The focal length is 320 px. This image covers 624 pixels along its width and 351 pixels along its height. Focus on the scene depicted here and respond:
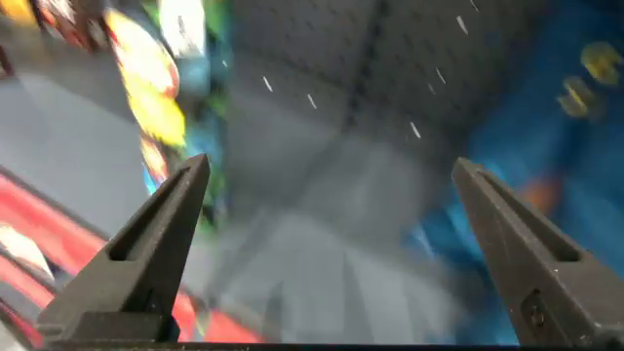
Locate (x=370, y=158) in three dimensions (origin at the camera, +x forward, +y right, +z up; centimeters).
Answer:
(44.9, 8.1, 2.3)

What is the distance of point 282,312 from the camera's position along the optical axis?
260 mm

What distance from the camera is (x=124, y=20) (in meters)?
0.171

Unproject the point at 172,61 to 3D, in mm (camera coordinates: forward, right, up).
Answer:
(181, -80, 64)

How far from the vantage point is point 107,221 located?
295 millimetres

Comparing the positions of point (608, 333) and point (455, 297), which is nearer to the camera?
point (608, 333)

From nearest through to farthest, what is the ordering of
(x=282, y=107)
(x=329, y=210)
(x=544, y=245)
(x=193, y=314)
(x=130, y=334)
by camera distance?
(x=130, y=334) → (x=544, y=245) → (x=193, y=314) → (x=329, y=210) → (x=282, y=107)

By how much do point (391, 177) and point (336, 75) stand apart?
15.3 centimetres

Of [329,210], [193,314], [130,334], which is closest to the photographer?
[130,334]

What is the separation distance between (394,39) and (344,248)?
0.242 meters

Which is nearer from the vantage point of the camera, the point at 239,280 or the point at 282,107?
the point at 239,280

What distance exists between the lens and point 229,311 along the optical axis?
0.254 m

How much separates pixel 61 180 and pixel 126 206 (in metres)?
0.077

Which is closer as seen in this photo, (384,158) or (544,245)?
(544,245)

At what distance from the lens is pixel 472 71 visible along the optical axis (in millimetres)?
346

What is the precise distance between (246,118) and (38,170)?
24.6cm

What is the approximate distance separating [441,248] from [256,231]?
0.184 m

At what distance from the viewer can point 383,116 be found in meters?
0.423

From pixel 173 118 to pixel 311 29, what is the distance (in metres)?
0.262

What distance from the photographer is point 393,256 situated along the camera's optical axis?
0.324 meters

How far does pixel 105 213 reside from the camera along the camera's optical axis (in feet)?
0.992

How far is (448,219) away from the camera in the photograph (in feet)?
1.014

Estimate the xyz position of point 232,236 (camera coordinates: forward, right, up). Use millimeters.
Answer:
(309, -77, -60)
